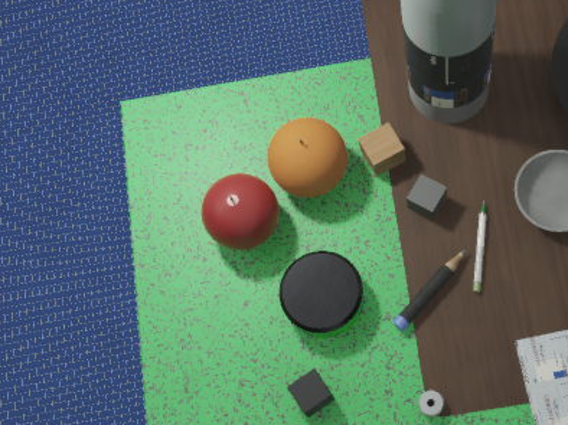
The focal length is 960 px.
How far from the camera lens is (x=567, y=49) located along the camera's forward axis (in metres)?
1.011

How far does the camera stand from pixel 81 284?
1.912m

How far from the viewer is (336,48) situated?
78.09 inches

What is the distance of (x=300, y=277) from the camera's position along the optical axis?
3.162ft
